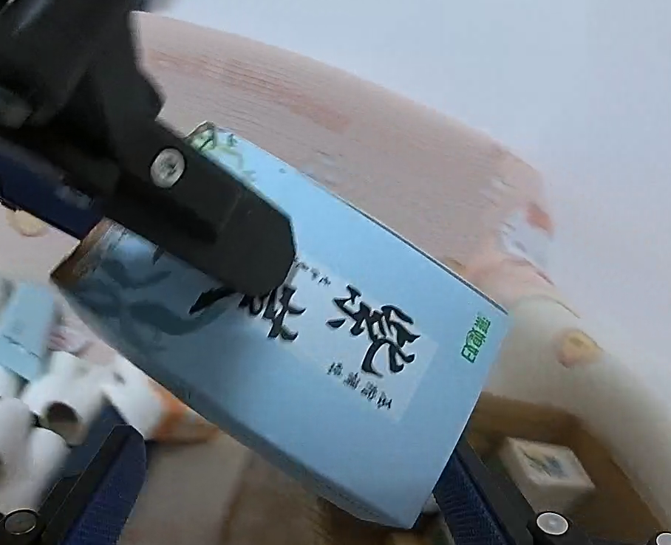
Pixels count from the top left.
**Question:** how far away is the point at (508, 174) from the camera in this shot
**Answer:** approx. 25.4 in

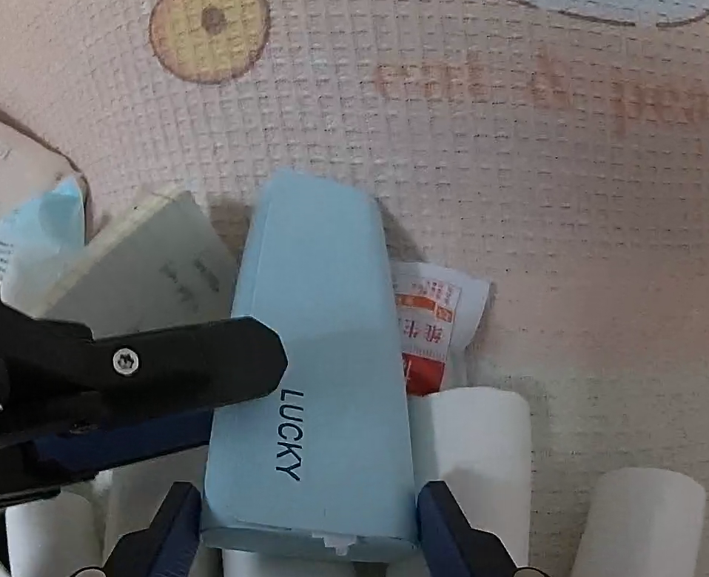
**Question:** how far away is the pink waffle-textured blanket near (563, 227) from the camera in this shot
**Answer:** approx. 7.9 in

